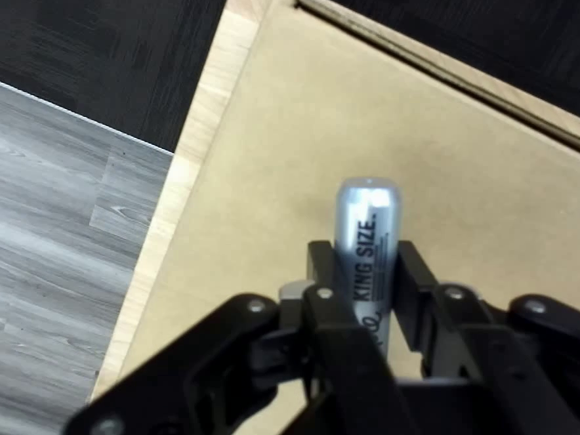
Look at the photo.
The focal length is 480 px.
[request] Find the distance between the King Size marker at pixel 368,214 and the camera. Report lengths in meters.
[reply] 0.155 meters.
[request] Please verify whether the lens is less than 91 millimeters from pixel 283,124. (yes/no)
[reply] No.
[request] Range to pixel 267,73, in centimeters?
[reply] 18.4 centimeters.
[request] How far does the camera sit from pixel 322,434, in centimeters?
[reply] 8.3 centimeters.
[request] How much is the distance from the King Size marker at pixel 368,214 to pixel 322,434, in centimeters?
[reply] 8.4 centimeters.
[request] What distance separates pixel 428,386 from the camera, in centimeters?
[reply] 9.6 centimeters.
